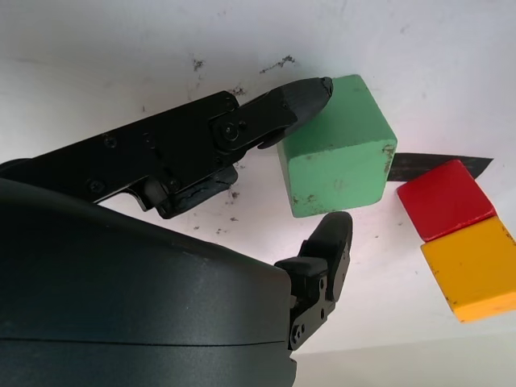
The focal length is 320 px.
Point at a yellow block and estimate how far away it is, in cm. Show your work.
Location: (472, 261)
Edge pixels: (462, 229), (495, 313)
Apparent span = √((495 - 462)² + (313 - 229)²) = 90 px
True span ≈ 5.1 cm
Distance = focal length × true span / apparent span = 320 × 5.1 / 90 = 18.1 cm
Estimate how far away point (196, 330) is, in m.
0.065
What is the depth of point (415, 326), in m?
0.550
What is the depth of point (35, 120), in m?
0.157
